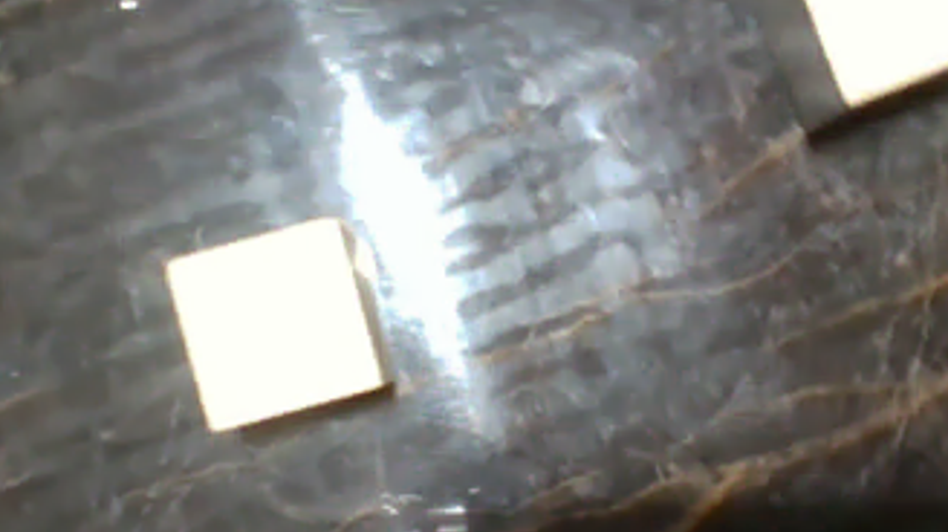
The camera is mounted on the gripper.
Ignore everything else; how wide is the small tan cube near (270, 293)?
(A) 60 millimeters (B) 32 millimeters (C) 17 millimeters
(B)
